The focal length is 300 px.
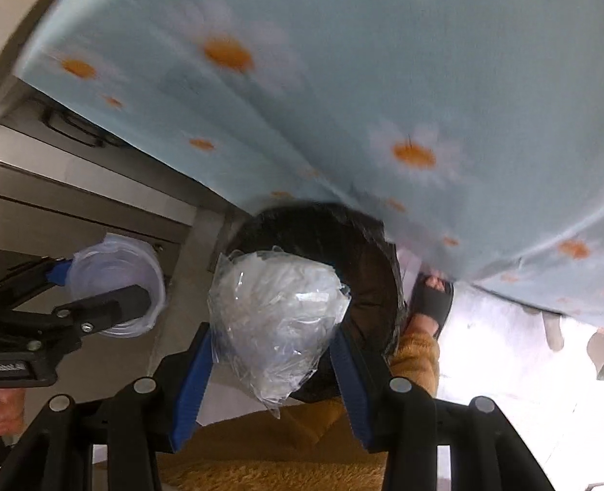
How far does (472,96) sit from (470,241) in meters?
0.18

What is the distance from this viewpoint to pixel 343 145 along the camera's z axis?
156mm

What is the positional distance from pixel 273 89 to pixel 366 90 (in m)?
0.04

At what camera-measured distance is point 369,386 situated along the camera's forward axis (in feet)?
0.26

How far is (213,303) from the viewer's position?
0.10m

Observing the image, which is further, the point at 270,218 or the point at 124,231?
the point at 124,231

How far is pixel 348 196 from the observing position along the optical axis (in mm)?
281

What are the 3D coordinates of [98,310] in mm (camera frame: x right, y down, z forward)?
(-97, 31, 116)

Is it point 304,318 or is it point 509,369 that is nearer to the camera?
point 304,318

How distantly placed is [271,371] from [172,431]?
46 mm

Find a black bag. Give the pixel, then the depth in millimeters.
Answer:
[375, 275], 366 millimeters

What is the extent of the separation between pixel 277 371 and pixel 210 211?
1023 millimetres

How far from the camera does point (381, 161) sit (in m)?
0.16

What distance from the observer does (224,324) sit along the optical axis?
0.330 feet

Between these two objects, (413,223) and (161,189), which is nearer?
(413,223)

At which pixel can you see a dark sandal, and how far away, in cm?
(431, 304), 74.6 cm

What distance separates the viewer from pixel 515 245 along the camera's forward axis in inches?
7.22

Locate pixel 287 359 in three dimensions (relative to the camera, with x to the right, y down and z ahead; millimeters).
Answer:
(-5, 40, 100)

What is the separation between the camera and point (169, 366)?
8.1 centimetres
